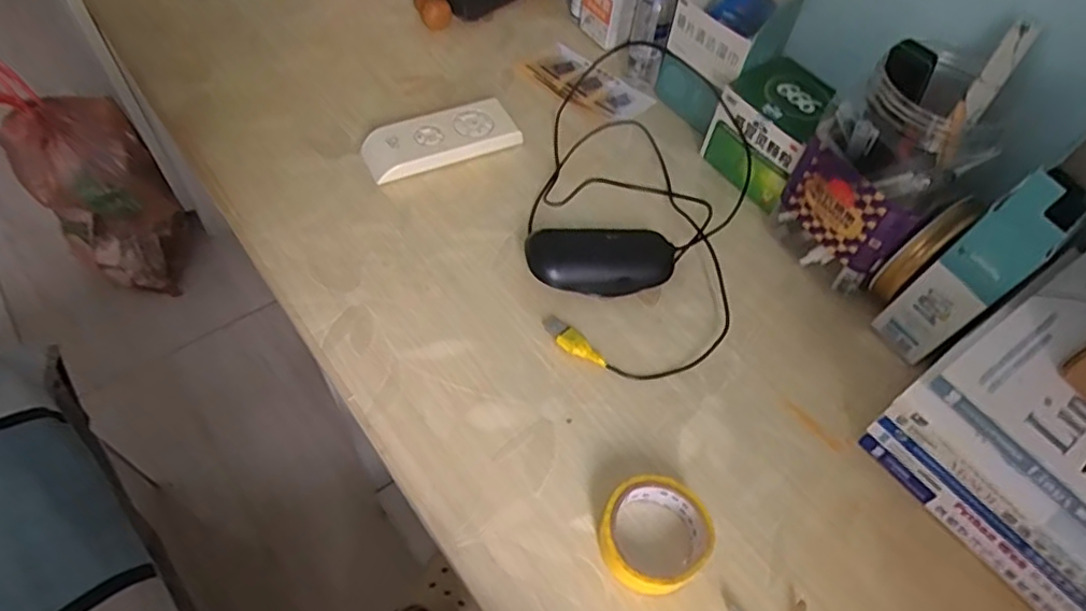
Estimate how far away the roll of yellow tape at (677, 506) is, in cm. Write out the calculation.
Edges: (655, 474), (655, 595)
Actual size ≈ 6.9 cm
Apparent size = 595 - 474 = 121 px
Focal length ≈ 650 px
Distance from the camera = focal length · actual size / apparent size = 650 · 6.9 / 121 = 37.1 cm
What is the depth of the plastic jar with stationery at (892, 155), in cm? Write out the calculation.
Edges: (1035, 24), (799, 264)
Actual size ≈ 23.4 cm
Apparent size = √((1035 - 799)² + (264 - 24)²) = 337 px
Distance from the camera = focal length · actual size / apparent size = 650 · 23.4 / 337 = 45.1 cm
